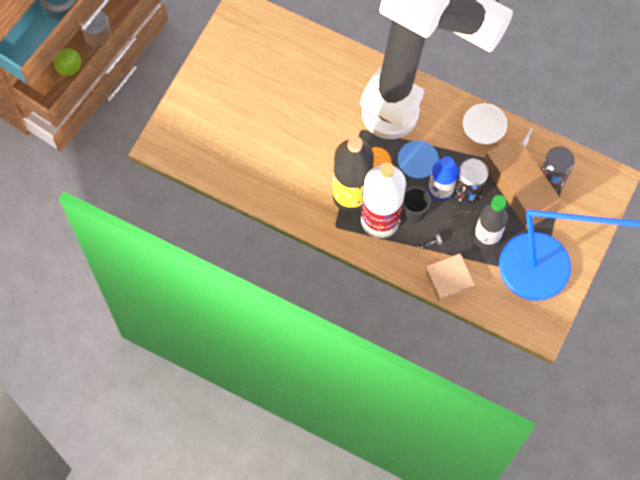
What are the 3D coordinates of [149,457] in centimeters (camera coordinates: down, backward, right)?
(61.1, -405.0, -47.9)

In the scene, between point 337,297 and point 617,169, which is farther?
point 337,297

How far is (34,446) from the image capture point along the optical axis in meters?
3.571

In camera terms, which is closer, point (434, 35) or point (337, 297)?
point (337, 297)

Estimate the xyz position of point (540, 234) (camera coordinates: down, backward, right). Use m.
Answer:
(-0.013, -3.323, 0.509)

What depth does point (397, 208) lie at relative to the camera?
3189 mm

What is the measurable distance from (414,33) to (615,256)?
1457 mm

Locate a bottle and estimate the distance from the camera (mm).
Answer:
(443, 178), 3257 mm

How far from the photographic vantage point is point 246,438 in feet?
13.351

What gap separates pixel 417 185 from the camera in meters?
3.381

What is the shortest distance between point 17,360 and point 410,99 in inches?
59.87

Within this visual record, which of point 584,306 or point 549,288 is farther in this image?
point 584,306

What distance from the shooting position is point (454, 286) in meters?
3.265

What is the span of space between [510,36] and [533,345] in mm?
1525

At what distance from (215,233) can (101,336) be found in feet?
1.483

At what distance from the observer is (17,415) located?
10.891ft

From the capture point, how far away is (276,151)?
11.183 ft

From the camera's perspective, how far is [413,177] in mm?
3384
